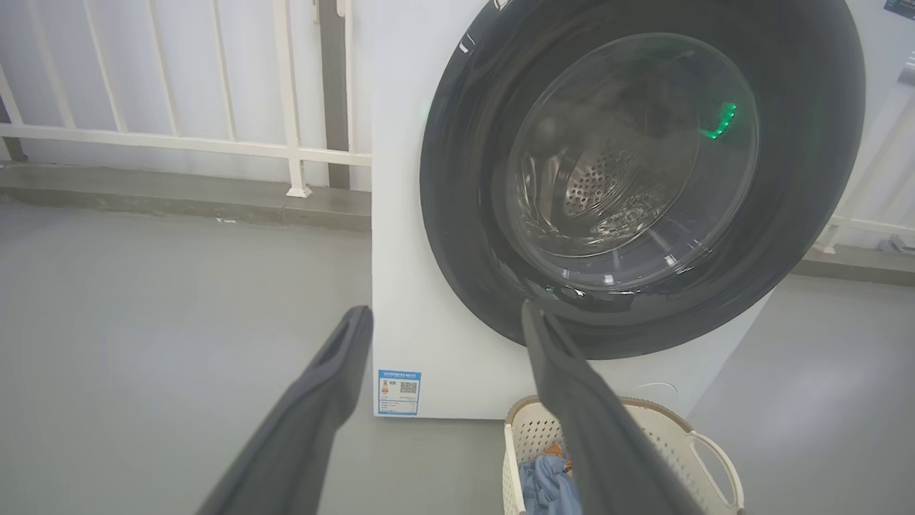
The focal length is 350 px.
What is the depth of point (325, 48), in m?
1.07
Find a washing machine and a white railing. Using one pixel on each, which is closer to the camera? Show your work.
Washing machine: pixel (617, 136), depth ~ 43.3 cm
White railing: pixel (294, 152), depth ~ 122.2 cm
Depths: 43.3 < 122.2
Answer: washing machine
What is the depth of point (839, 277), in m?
1.51
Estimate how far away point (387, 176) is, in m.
0.40
